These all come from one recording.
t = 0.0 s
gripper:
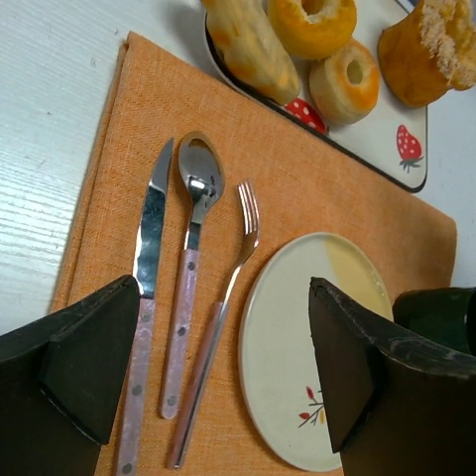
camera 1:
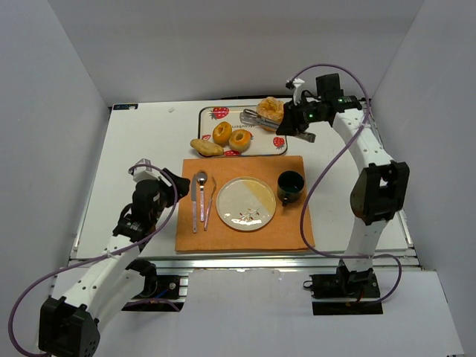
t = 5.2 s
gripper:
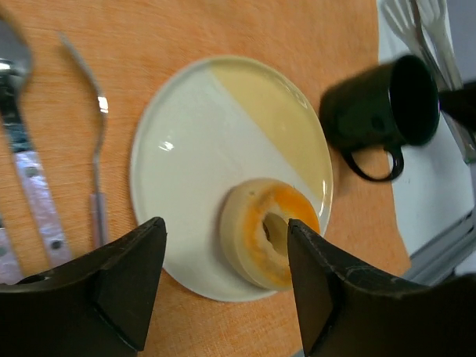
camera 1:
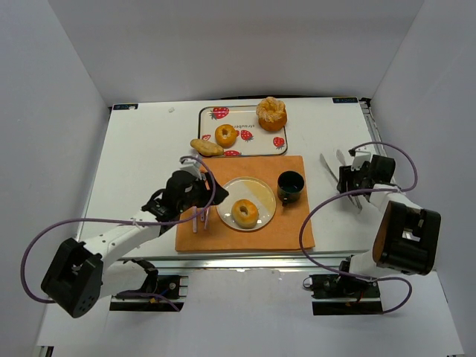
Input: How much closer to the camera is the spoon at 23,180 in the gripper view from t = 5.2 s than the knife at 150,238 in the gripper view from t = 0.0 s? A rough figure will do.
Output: 9 cm
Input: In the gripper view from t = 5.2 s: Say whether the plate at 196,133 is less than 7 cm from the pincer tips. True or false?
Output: false
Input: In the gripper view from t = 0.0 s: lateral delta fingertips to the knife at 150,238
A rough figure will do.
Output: left 5 cm
